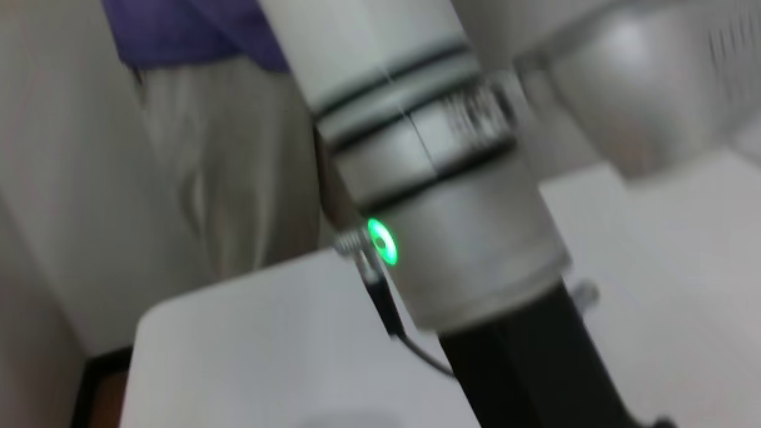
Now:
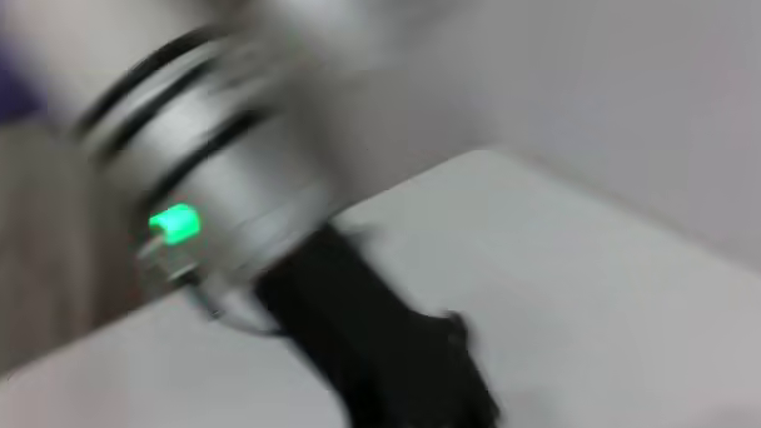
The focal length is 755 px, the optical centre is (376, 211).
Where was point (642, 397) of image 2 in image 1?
out of view
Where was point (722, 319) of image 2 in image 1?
out of view
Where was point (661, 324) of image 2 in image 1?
out of view
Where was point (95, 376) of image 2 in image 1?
[249, 328]
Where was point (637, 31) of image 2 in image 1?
out of view
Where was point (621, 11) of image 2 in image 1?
out of view
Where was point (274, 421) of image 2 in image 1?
[425, 405]
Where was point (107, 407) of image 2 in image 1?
[258, 361]
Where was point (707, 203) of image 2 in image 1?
out of view
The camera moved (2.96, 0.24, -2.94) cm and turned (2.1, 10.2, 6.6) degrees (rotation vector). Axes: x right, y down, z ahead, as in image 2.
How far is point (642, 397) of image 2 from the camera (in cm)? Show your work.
In image 1: out of view, so can't triangulate
Depth by eye: about 45.8 cm
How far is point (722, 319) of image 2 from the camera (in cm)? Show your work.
In image 1: out of view, so can't triangulate
Depth by eye: about 49.5 cm
